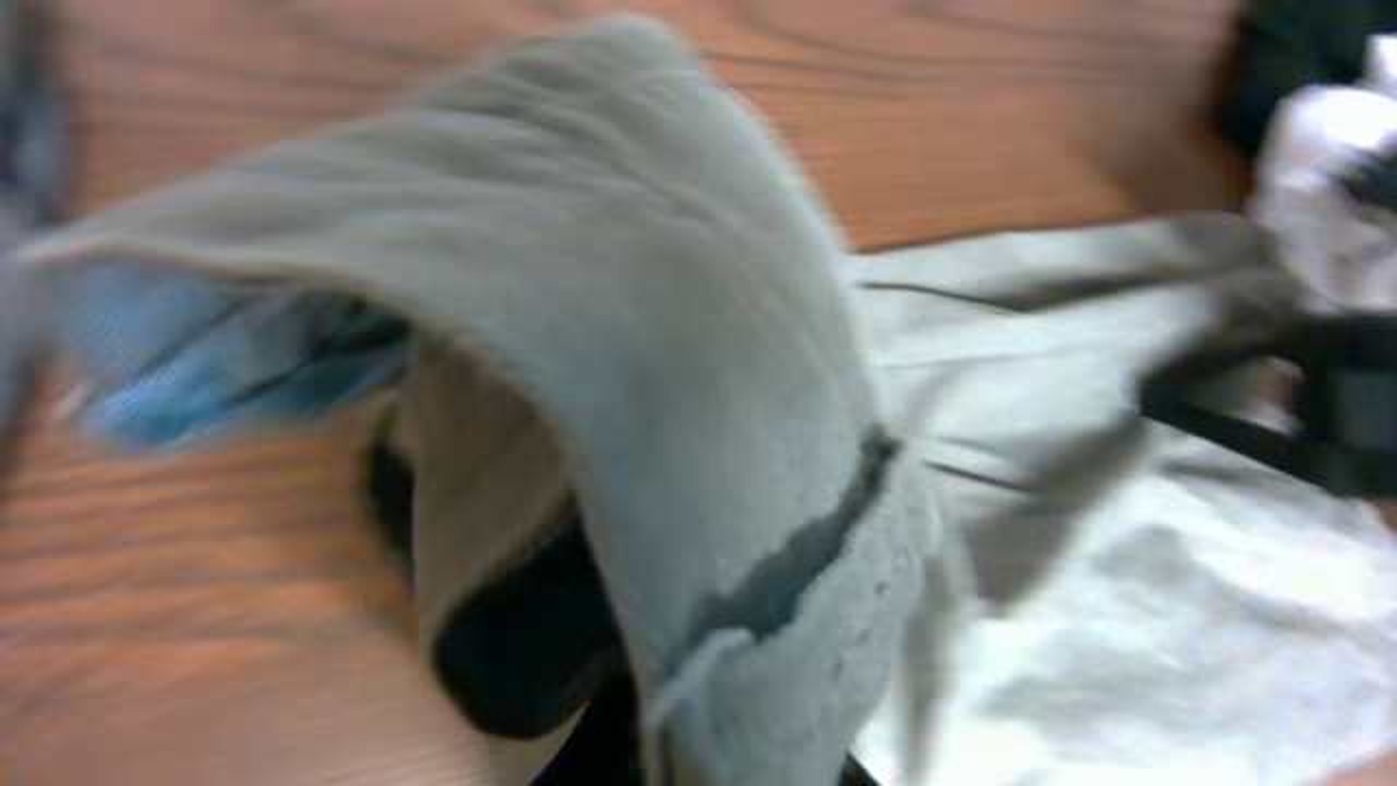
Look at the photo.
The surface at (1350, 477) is 0.08 m above the table.
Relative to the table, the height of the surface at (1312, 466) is 0.07 m.
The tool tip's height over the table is 0.17 m.
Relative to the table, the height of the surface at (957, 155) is 0.00 m.
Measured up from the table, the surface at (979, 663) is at 0.02 m.
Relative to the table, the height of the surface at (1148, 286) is 0.00 m.
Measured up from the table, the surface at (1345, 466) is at 0.08 m.
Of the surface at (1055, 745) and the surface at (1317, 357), the surface at (1317, 357) is higher.
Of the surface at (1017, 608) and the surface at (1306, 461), the surface at (1306, 461) is higher.
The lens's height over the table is 0.27 m.
